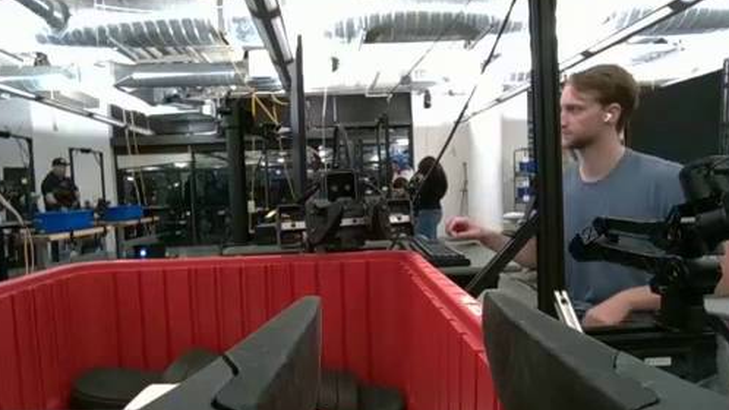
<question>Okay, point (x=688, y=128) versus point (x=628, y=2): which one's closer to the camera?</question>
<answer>point (x=688, y=128)</answer>
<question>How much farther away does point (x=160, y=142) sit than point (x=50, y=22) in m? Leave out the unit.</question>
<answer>2.08</answer>
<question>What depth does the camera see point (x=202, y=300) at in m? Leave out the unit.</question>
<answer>0.59</answer>
